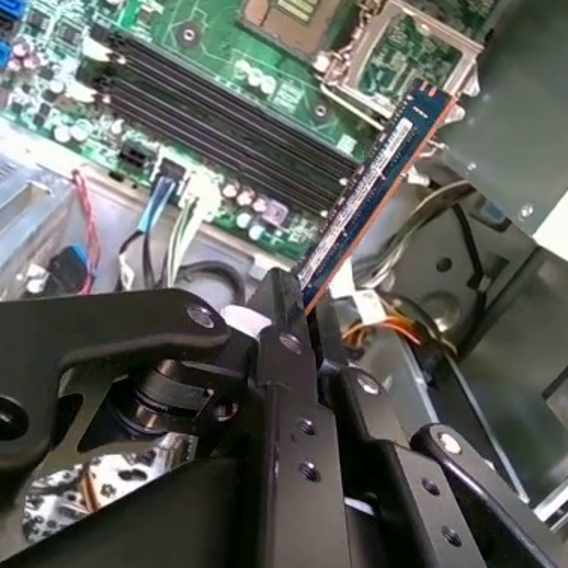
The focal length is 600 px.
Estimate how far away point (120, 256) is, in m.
0.34
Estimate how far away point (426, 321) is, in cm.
34.2
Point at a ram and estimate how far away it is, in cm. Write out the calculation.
Location: (388, 166)
Endpoints: (302, 291), (437, 89)
Apparent size = √((437 - 302)² + (291 - 89)²) = 243 px
Actual size ≈ 5.4 cm
Distance from the camera = focal length × actual size / apparent size = 600 × 5.4 / 243 = 13.3 cm
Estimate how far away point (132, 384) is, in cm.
10.1
